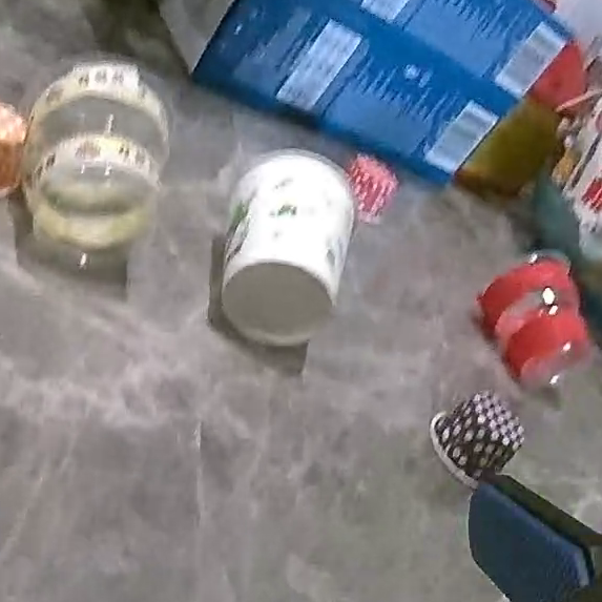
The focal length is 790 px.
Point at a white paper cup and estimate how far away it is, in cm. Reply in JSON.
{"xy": [292, 207], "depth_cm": 36.2}
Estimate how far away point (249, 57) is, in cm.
57.2
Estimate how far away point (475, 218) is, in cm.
71.1
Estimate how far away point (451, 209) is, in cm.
69.5
